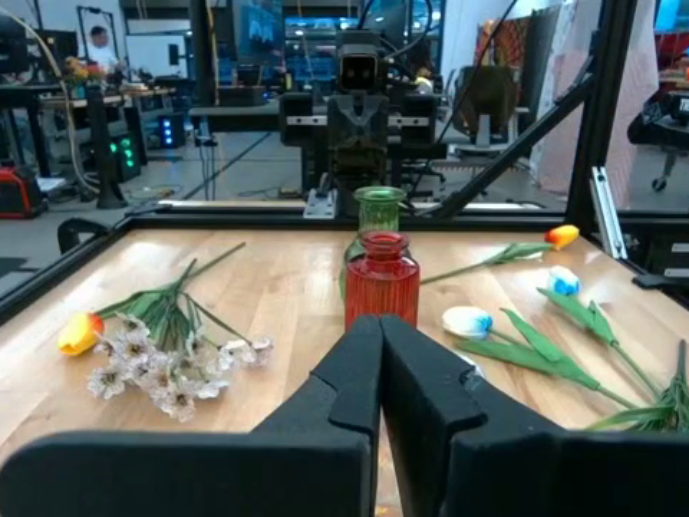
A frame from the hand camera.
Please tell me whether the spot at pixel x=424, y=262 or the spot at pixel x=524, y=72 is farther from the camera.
the spot at pixel x=524, y=72
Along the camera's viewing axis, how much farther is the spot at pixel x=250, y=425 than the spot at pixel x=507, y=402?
roughly 10.8 inches
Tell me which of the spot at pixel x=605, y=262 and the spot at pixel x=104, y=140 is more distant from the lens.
the spot at pixel x=104, y=140
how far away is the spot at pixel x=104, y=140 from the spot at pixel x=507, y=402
roughly 193.0 inches
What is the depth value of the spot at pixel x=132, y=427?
roughly 13.3 inches
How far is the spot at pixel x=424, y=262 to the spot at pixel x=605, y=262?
roughly 9.9 inches
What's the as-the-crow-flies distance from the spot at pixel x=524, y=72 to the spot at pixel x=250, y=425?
roughly 184.8 inches
